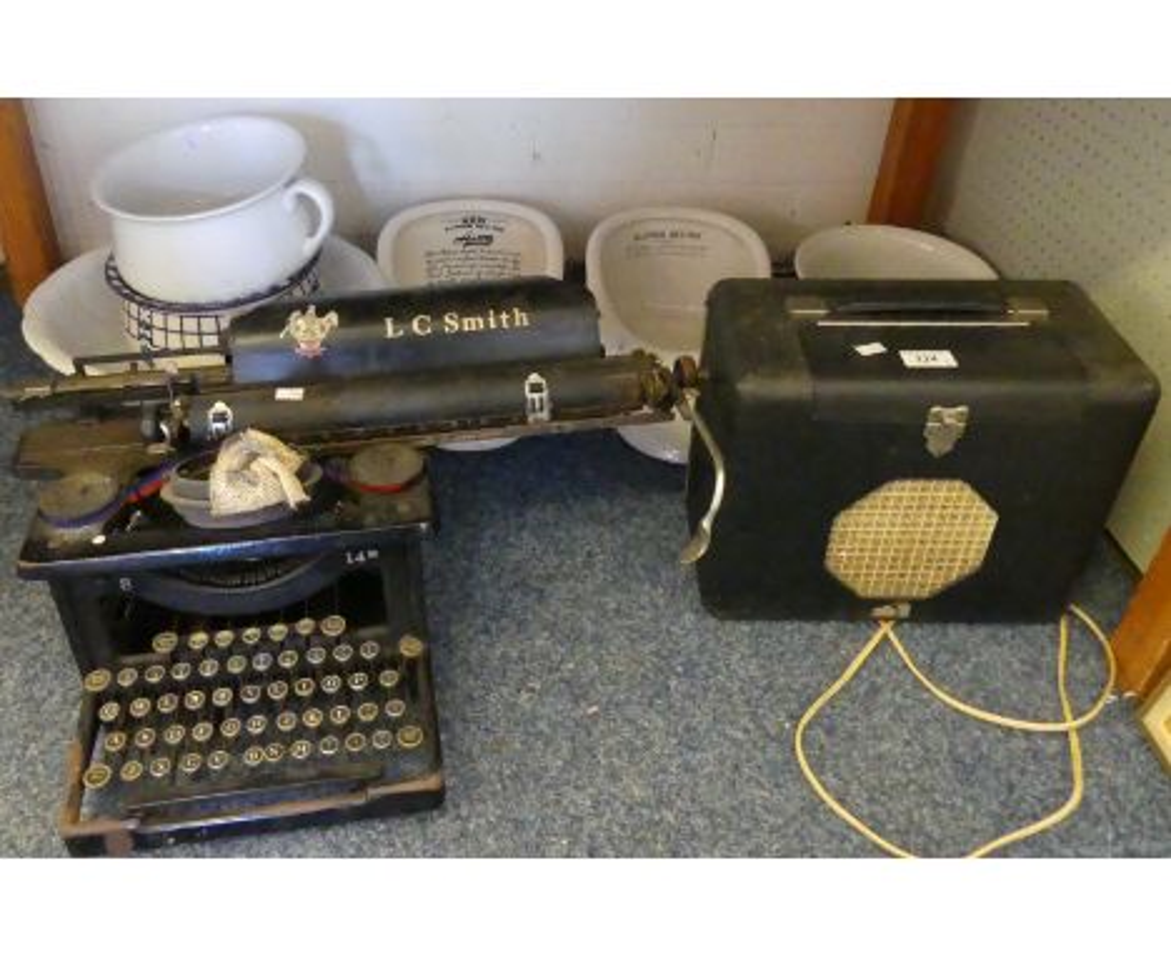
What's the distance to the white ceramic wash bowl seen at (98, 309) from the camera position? 167cm
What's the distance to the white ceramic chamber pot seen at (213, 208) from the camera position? 160cm
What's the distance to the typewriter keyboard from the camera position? 132cm
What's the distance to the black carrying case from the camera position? 135cm
